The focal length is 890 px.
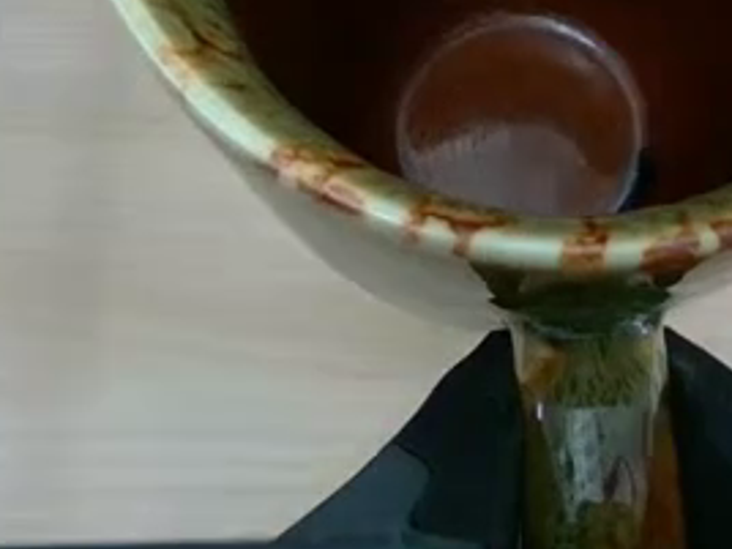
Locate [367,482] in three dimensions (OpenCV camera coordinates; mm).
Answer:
(0, 16, 70)

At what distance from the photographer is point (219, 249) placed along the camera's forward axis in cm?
22.6

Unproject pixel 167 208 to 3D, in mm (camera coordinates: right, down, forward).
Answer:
(-48, -17, 230)

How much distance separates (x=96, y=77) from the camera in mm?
245

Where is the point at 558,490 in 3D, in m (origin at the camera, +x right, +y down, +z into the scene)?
(0.018, 0.020, 0.082)

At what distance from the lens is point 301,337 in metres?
0.218

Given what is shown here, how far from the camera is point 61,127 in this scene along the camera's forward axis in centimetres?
23.8

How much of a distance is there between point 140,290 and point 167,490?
4.8 cm

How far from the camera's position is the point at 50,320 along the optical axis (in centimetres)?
21.8

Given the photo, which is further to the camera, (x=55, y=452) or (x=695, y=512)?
(x=55, y=452)

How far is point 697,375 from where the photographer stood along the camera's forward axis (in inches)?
3.37

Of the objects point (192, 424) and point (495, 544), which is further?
point (192, 424)

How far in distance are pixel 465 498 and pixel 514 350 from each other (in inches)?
1.00

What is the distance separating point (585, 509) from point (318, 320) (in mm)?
143

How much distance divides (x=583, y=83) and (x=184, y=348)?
0.112 meters

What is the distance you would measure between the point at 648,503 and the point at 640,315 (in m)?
0.017

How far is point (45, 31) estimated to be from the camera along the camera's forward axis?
0.818 feet

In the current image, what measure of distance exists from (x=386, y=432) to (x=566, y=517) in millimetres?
130

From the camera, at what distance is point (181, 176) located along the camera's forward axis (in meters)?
0.234

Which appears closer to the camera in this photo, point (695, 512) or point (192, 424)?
point (695, 512)

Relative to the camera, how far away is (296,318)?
0.220m
